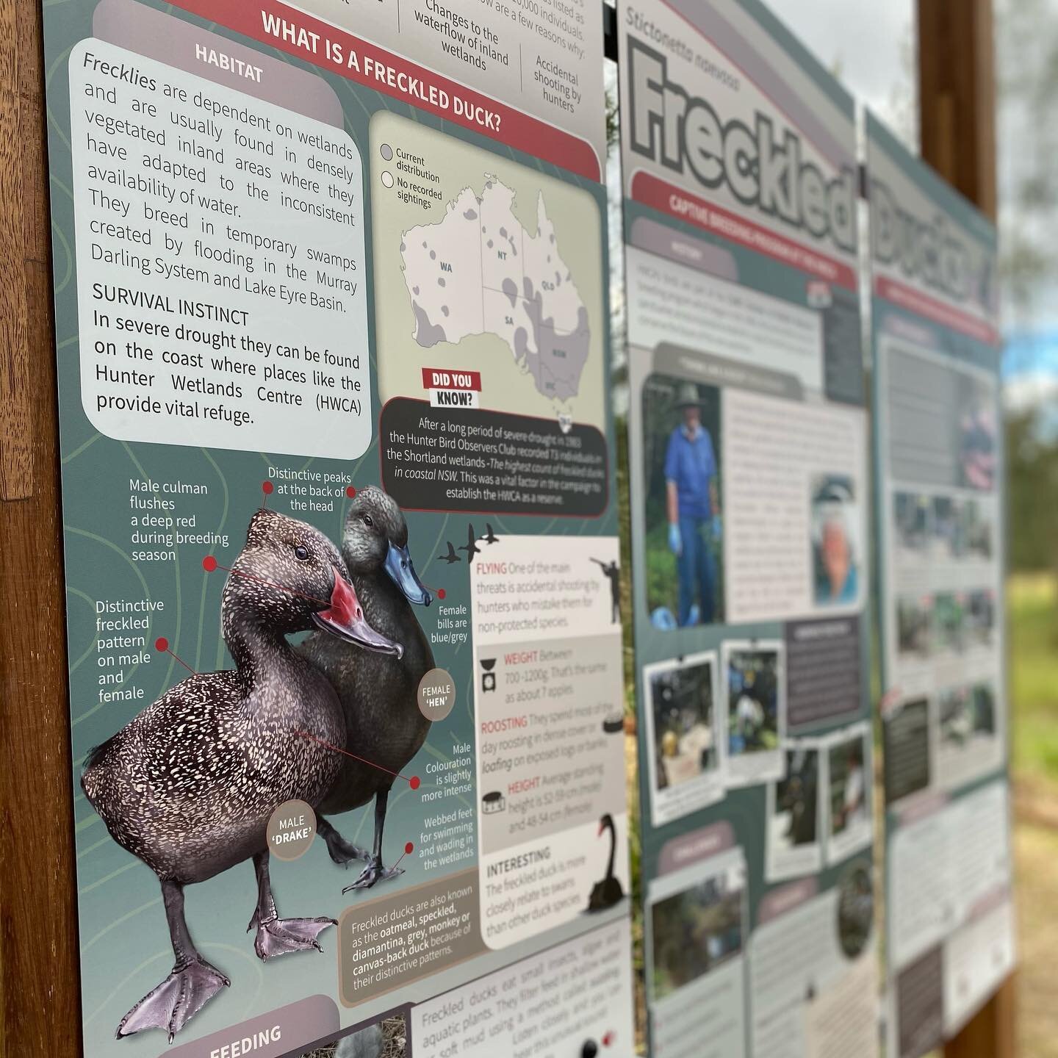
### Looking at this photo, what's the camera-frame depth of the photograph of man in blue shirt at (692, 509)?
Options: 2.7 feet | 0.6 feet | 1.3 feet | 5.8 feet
5.8 feet

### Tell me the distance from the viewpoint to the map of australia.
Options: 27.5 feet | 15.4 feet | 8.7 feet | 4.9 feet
4.9 feet

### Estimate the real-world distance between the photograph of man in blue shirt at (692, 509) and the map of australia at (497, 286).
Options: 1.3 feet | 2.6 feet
1.3 feet

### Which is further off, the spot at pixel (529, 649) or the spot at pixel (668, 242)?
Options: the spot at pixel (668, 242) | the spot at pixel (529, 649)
the spot at pixel (668, 242)

